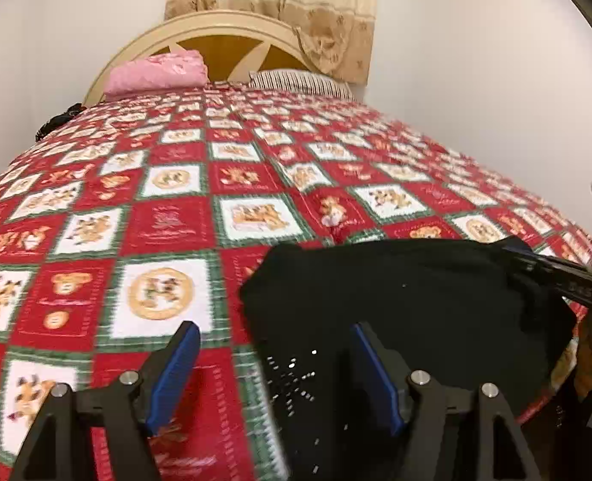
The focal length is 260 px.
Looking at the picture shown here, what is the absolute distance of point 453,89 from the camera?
1403 mm

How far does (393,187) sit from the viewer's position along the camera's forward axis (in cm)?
34.6

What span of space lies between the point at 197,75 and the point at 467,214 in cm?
138.9

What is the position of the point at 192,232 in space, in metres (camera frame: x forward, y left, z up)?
(0.234, 0.098, 0.009)

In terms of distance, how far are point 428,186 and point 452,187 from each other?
57 mm

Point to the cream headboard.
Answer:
(213, 29)

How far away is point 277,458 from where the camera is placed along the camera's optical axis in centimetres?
10.1

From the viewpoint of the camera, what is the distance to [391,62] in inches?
65.08

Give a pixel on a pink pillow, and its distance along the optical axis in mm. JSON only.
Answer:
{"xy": [157, 72], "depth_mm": 1010}

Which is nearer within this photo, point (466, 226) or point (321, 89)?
point (466, 226)

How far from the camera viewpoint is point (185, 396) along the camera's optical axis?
0.12m

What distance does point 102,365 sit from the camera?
0.380 feet

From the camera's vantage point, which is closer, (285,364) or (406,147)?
(285,364)

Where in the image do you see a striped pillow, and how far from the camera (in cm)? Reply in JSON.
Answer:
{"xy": [298, 81], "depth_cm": 134.3}

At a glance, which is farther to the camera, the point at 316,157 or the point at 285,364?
the point at 316,157

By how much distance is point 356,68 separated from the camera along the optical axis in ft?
5.27

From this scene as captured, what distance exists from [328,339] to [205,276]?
0.11 meters

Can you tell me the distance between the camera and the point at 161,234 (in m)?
0.23

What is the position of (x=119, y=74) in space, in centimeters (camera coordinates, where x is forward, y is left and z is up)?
(94.3, 89.9, 91.0)

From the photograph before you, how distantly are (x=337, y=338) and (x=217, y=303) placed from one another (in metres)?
0.09

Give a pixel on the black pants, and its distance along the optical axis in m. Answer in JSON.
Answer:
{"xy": [401, 303], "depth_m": 0.144}
